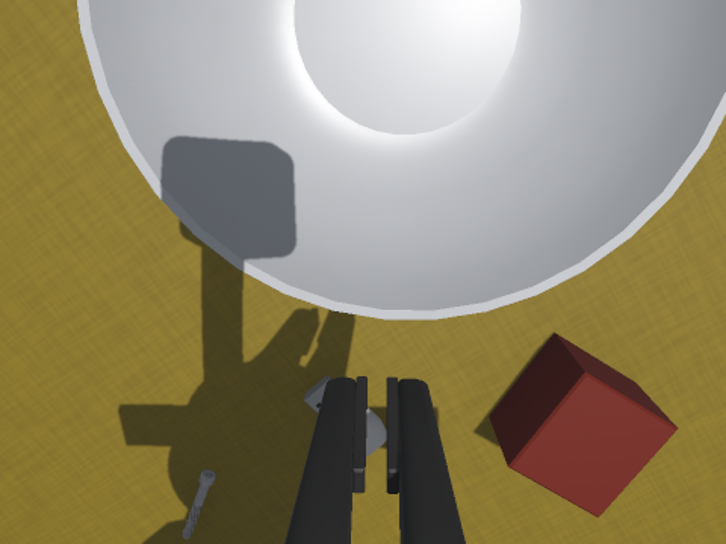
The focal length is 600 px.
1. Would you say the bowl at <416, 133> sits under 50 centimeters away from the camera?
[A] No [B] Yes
B
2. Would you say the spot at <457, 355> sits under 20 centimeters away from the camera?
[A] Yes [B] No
B
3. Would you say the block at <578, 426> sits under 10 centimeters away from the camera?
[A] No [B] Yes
A
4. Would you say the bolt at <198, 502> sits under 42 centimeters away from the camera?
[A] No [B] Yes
B
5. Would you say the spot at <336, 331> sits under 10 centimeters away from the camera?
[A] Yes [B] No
B
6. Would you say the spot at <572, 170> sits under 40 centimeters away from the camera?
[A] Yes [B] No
A
